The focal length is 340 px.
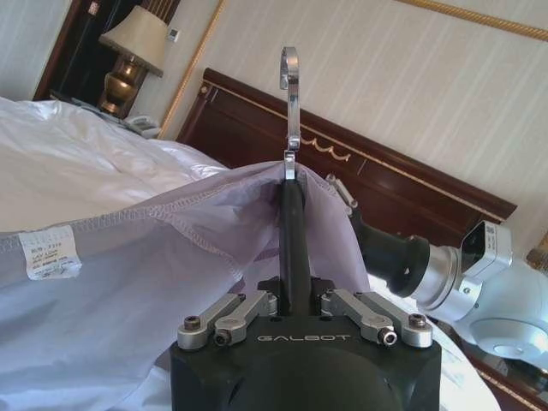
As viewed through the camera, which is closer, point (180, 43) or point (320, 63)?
point (320, 63)

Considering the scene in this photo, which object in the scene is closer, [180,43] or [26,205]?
[26,205]

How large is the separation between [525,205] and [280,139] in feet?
4.268

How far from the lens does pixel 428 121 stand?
1.765 metres

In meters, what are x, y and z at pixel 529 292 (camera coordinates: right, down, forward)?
(0.245, 0.080, 0.323)

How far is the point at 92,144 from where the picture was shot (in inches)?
47.06

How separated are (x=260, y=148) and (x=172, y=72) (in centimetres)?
98.3

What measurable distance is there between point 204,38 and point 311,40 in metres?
0.793

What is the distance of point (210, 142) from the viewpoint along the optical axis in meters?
2.232

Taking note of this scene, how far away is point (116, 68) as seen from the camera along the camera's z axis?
236.6 cm

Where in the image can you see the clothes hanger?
(291, 224)

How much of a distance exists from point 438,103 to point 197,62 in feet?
5.284

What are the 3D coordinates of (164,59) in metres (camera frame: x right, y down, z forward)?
(-0.825, -1.118, 2.489)

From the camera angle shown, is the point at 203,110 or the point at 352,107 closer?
the point at 352,107

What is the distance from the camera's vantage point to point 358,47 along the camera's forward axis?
76.21 inches

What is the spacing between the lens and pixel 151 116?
2503 mm

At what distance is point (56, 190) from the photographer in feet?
2.183

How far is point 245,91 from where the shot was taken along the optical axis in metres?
2.122
